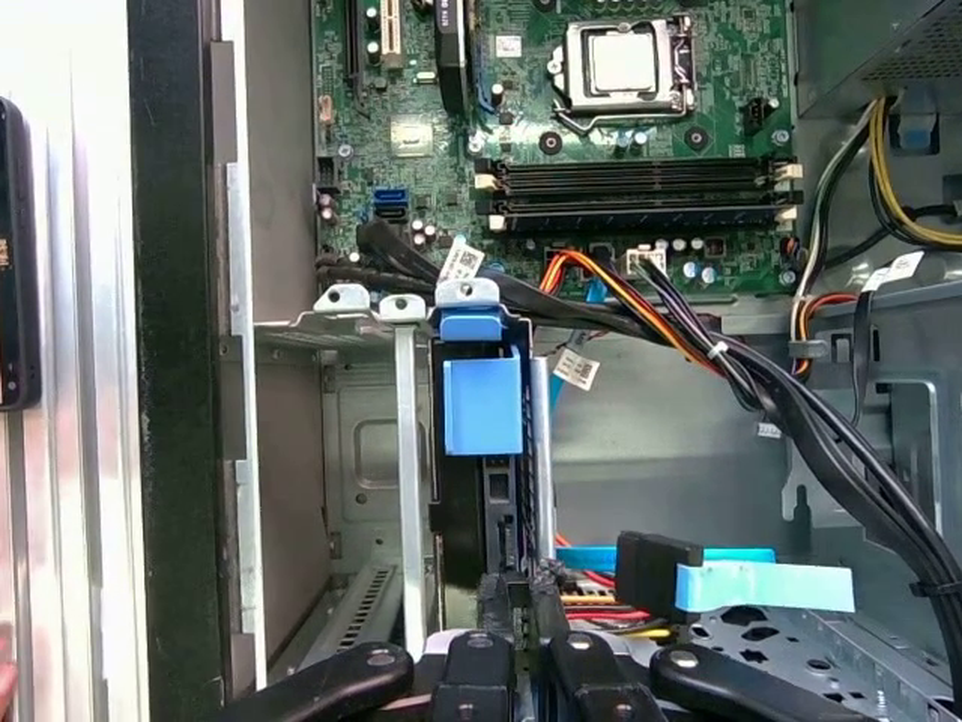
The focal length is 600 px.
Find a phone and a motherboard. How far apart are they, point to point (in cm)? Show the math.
Phone: at (18, 239), depth: about 31.0 cm
Motherboard: at (522, 128), depth: about 30.2 cm
Difference across the image: about 27.0 cm
Depth difference = 31.0 - 30.2 = 0.8 cm
Total distance = sqrt(difference across the image^2 + depth difference^2) = sqrt(27.0^2 + 0.8^2) = 27.0 cm
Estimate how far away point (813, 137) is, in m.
0.31
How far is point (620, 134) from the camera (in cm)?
29.7
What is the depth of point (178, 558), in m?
0.14
